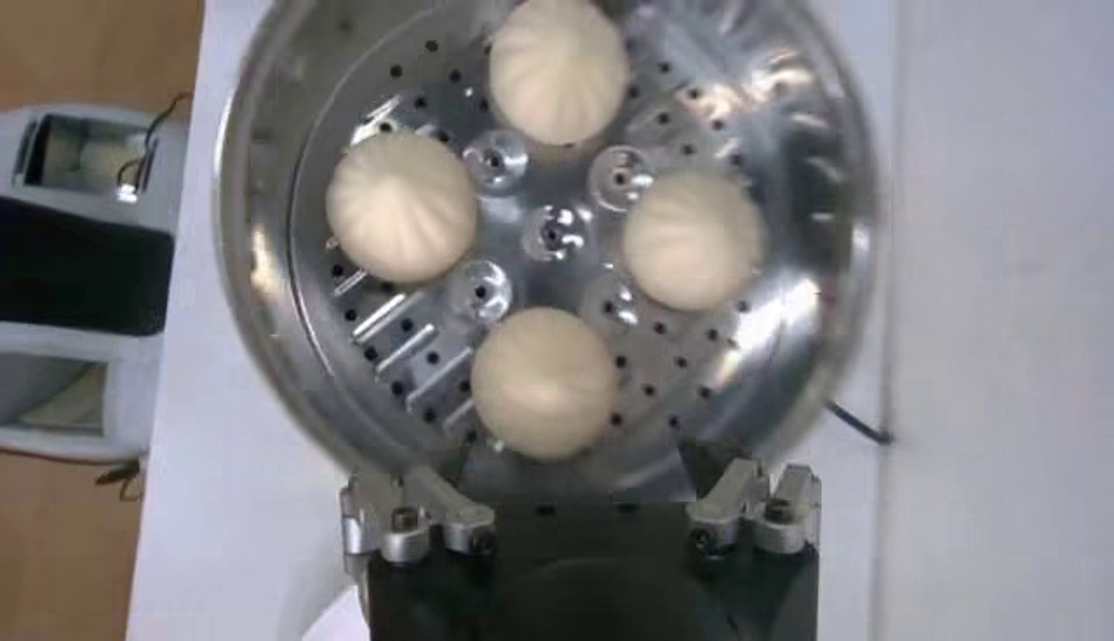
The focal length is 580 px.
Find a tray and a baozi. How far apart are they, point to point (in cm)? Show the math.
Tray: at (557, 227), depth ≈ 32.2 cm
Baozi: at (543, 382), depth ≈ 26.5 cm
Difference across the image ≈ 8.2 cm
Depth difference = 32.2 − 26.5 = 5.7 cm
Total distance = √(difference across the image² + depth difference²) = √(8.2² + 5.7²) = 10.0 cm
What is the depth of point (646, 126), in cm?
32.6
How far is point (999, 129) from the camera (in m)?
0.402
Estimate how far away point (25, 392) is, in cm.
93.5
